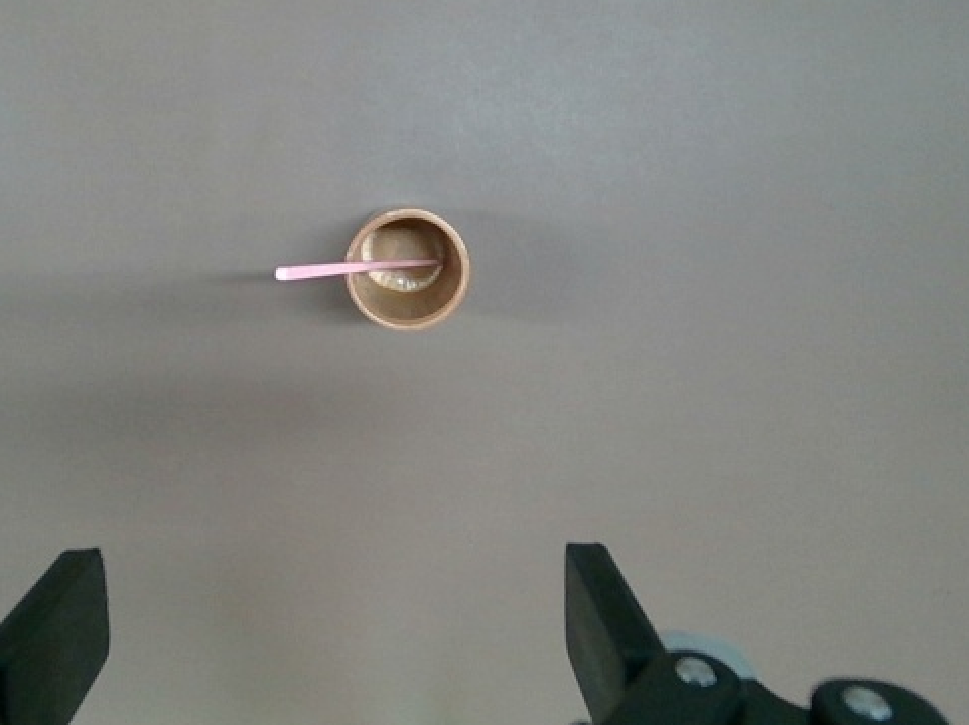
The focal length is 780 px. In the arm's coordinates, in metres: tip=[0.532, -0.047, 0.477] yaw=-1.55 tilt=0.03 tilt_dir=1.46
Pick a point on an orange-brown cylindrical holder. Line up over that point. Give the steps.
Orange-brown cylindrical holder: pixel (409, 317)
Going straight down, the gripper lands at: (384, 287)
Gap right in the picture ≈ 0.019 m
Gap up in the picture ≈ -0.018 m
Picture right, in the arm's axes = (cos(yaw), sin(yaw)) = (cos(-1.55), sin(-1.55)) = (0.021, -1.000)
Picture up, in the arm's axes = (-sin(yaw), cos(yaw)) = (1.000, 0.021)
Move = gap right × picture right + gap up × picture up = 0.019 × (0.021, -1.000) + (-0.018) × (1.000, 0.021) = (-0.018, -0.019) m
Goal = tip + move = (0.532, -0.047) + (-0.018, -0.019) = (0.514, -0.066) m
Distance to move = √((-0.018)² + (-0.019)²) = 0.026 m
Lined up already (within 0.02 m)? 0.026 ≥ 0.02, so no
